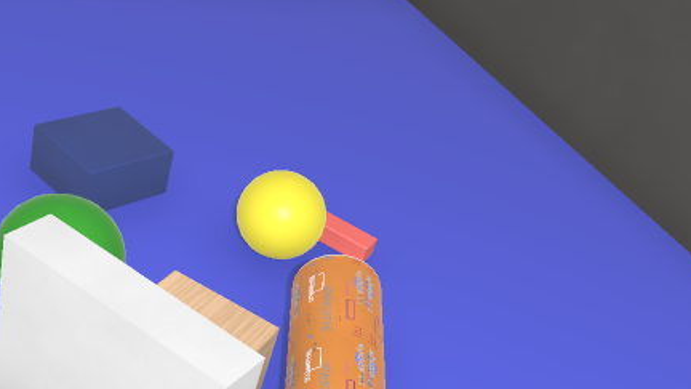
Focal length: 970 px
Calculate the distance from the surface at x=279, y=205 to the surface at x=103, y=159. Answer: Approx. 112 millimetres.
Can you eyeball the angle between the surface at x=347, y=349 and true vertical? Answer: Approx. 89 deg.
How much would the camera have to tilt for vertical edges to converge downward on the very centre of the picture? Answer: Approx. 58 deg.
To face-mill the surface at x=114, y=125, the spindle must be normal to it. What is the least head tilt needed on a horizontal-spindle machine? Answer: Approx. 90 deg.
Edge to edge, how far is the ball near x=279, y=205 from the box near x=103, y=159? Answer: Approx. 54 millimetres.
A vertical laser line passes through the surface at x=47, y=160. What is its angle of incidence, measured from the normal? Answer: Approx. 90 deg.
